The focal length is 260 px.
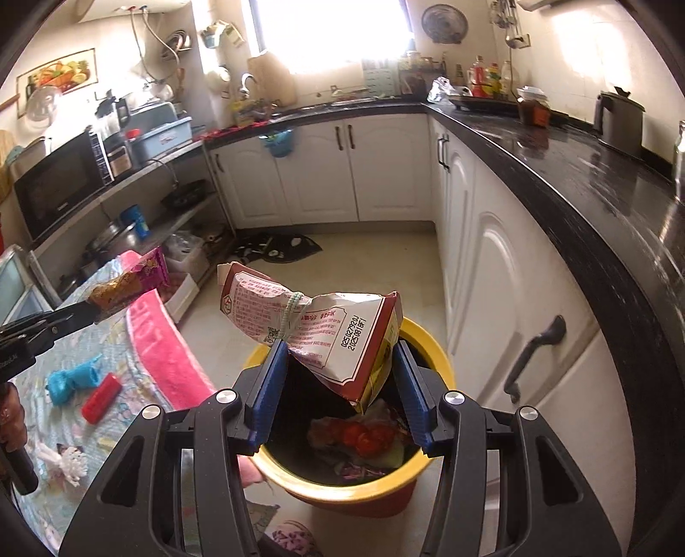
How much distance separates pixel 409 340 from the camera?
1.121ft

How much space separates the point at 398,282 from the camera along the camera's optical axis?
1.176 m

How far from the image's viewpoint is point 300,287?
1.267 meters

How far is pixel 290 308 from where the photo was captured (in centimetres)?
13.0

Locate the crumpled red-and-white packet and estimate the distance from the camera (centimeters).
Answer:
[325,325], 11.6 centimeters

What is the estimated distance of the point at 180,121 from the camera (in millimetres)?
1094

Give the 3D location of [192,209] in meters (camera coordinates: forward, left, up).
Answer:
(1.287, 0.840, 0.406)

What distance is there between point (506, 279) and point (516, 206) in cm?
9.5

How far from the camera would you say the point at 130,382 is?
26.6 cm

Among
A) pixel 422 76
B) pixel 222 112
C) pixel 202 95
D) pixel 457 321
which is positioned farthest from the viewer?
pixel 222 112

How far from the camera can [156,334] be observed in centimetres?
34.2

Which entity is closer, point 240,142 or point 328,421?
point 328,421

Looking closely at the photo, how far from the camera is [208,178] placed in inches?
56.09

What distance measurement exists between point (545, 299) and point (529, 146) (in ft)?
0.563

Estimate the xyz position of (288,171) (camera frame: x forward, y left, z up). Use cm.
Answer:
(134.1, 28.3, 60.3)

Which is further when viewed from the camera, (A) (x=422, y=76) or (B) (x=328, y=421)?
(A) (x=422, y=76)

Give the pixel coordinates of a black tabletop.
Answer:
[600,180]

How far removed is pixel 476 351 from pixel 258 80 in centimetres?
198.4

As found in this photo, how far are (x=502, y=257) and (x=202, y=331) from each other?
48.36 inches
